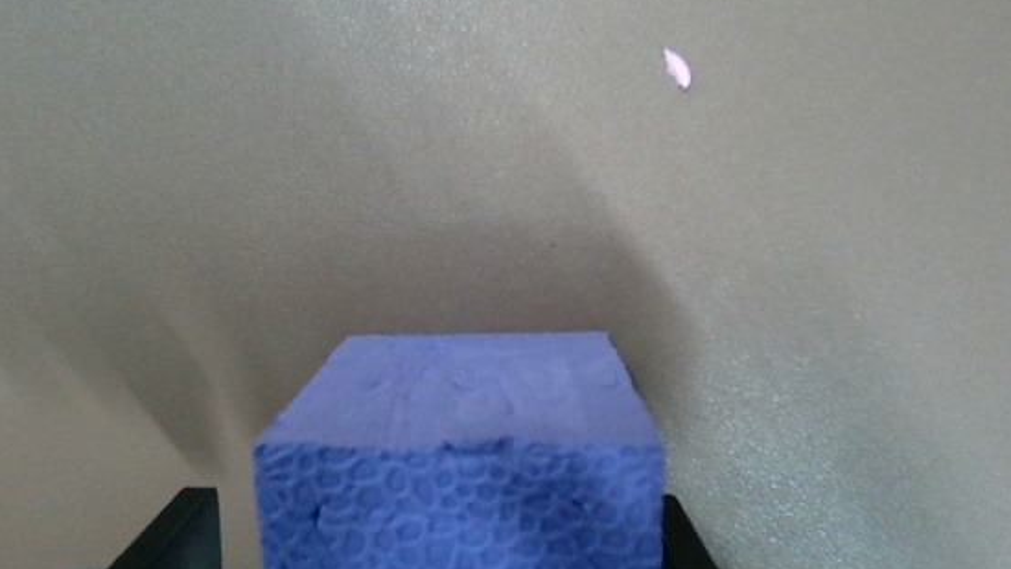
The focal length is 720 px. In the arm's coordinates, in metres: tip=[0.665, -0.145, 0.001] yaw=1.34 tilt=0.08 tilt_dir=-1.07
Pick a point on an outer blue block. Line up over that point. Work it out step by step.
Outer blue block: at (459, 487)
Spot straight below the gripper: (432, 519)
Error right in the picture ≈ 0.013 m
Error up in the picture ≈ 0.038 m
Picture right, in the arm's axes = (cos(yaw), sin(yaw)) = (cos(1.34), sin(1.34)) = (0.229, 0.973)
Picture up, in the arm's axes = (-sin(yaw), cos(yaw)) = (-0.973, 0.229)
Move = error right × picture right + error up × picture up = 0.013 × (0.229, 0.973) + 0.038 × (-0.973, 0.229) = (-0.034, 0.021) m
Target = tip + move = (0.665, -0.145) + (-0.034, 0.021) = (0.631, -0.124) m
Distance to move = √((-0.034)² + 0.021²) = 0.040 m
Lined up before the move (within 0.02 m)? 0.040 ≥ 0.02, so no
